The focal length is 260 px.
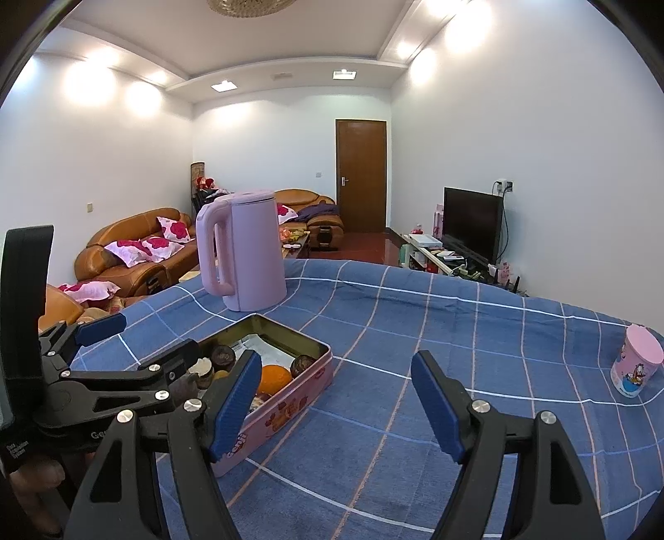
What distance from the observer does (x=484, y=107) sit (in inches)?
52.05

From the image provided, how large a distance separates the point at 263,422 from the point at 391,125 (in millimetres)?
4704

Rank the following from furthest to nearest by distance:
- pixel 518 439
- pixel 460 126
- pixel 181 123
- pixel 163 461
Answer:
pixel 181 123 → pixel 460 126 → pixel 163 461 → pixel 518 439

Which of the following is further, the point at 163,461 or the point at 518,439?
the point at 163,461

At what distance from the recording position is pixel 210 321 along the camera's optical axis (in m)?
0.429

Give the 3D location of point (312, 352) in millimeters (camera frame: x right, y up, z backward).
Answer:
(-29, -85, -319)

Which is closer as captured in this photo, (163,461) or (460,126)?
(163,461)

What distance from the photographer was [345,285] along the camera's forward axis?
1.605 feet

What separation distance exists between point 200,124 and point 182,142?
0.560 m

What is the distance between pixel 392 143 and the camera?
383.8 cm

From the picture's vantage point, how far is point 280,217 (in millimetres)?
3363

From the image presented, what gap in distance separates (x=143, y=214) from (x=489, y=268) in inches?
134.75

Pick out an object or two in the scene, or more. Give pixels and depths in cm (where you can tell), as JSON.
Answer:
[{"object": "tin", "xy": [287, 408], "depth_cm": 23.6}, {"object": "pink cartoon cup", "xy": [634, 366]}]

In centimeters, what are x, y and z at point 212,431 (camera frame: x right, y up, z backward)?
(-4.0, -4.8, -6.7)

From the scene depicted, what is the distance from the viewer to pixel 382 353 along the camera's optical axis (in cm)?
34.8

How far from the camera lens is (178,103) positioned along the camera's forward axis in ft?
9.327

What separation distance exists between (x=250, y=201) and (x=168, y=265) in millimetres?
2068

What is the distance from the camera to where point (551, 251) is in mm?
1001
